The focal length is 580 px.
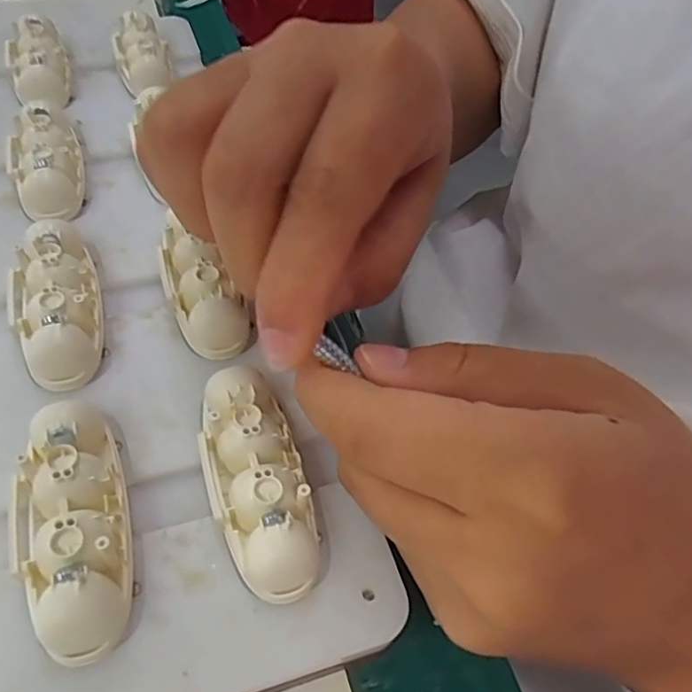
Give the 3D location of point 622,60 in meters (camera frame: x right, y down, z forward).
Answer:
(0.084, -0.087, 0.185)

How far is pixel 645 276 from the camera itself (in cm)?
17.4

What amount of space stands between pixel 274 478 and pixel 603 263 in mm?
117

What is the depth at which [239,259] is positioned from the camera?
0.133m

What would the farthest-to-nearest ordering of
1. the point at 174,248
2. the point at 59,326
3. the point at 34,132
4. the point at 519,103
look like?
1. the point at 519,103
2. the point at 34,132
3. the point at 174,248
4. the point at 59,326

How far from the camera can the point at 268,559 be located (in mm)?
134

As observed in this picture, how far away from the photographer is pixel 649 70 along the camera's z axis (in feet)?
0.572

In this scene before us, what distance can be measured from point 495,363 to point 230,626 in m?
0.088

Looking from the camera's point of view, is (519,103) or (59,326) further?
(519,103)

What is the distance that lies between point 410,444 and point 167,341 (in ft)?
0.313

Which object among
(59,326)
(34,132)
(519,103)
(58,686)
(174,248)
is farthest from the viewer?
(519,103)

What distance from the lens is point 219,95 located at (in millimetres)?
130

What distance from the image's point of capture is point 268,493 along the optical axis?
0.140 metres

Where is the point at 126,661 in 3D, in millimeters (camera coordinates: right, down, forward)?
(-49, 70, 126)

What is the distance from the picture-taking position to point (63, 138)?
22.1 centimetres

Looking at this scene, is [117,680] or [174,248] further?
[174,248]

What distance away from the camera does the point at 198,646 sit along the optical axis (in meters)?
0.131

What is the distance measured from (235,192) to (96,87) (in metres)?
0.187

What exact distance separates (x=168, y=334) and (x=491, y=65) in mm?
231

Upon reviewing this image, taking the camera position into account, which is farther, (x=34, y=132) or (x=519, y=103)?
(x=519, y=103)

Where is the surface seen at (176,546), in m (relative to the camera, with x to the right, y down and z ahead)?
(-0.043, 0.050, 0.143)

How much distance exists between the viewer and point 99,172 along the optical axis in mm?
230

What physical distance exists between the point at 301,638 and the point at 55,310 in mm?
112
